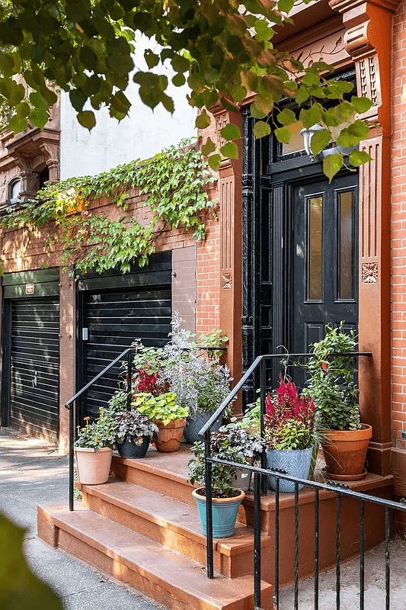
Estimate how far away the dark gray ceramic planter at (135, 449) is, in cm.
606.6
